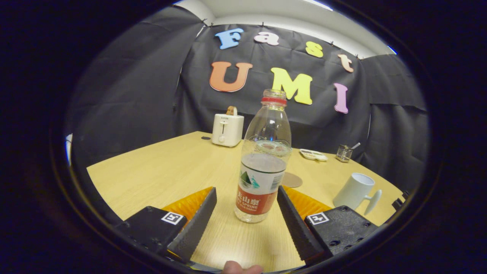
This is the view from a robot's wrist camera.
The true width of the bottle is 5.7 centimetres.
Measured from the camera, the farther of the white toaster and the bottle is the white toaster.
